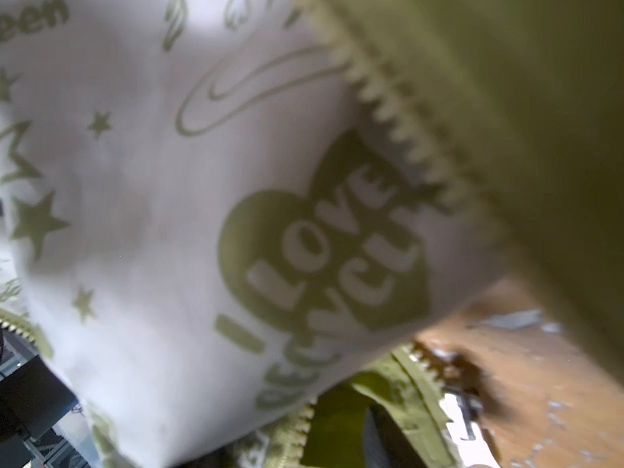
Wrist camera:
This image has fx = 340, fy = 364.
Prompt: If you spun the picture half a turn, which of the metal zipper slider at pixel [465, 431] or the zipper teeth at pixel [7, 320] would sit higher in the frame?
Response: the metal zipper slider

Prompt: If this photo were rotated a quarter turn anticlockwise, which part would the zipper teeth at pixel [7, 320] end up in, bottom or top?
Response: bottom

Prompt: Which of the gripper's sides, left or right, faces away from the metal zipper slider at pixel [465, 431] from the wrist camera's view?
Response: left

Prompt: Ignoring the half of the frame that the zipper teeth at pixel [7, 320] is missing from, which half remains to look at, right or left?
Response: left

